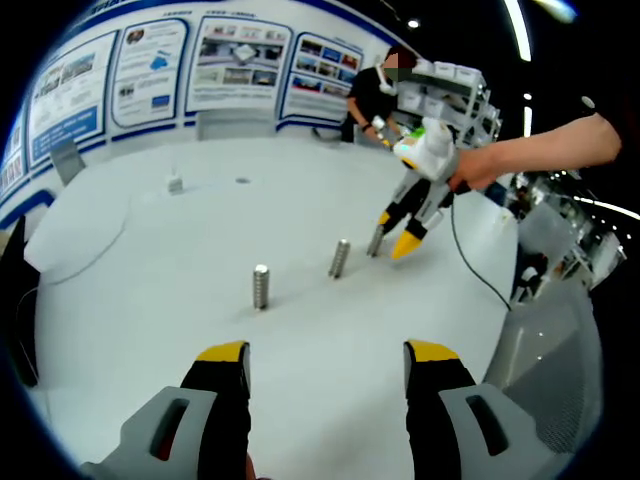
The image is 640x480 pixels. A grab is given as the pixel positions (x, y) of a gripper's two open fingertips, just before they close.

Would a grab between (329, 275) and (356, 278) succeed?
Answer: No

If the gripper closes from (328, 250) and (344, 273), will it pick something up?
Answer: Yes

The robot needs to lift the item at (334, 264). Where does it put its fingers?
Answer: [[328, 265], [349, 256]]

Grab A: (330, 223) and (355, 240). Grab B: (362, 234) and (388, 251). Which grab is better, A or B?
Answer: B

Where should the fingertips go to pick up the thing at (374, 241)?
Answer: [[361, 233], [390, 251]]

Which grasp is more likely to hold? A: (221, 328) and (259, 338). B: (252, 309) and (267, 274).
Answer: B

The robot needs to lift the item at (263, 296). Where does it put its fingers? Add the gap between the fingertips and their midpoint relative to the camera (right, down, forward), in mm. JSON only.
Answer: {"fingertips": [[245, 285], [277, 294]], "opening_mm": 35, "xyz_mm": [-63, 46, 205]}

